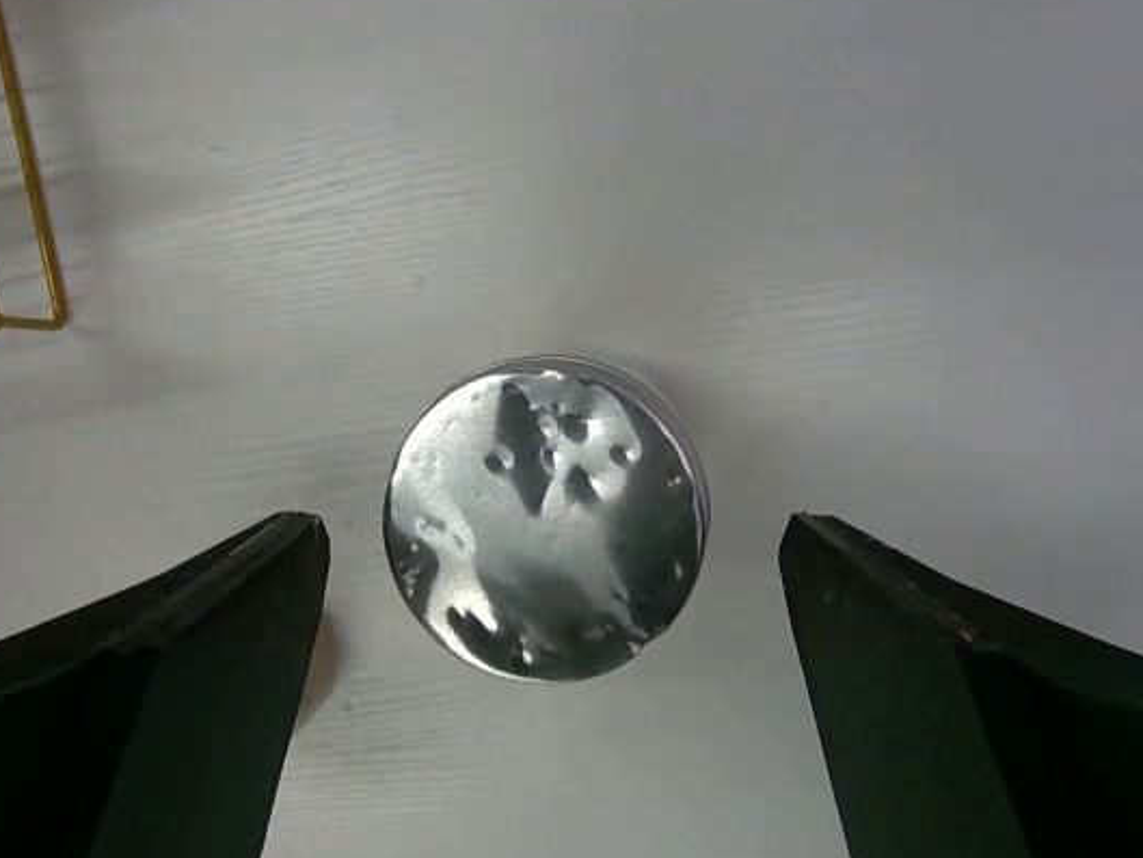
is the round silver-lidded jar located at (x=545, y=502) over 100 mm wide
nope
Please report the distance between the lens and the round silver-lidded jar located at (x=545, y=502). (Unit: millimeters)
Along the camera's viewing axis, the round silver-lidded jar located at (x=545, y=502) is 146 mm out.
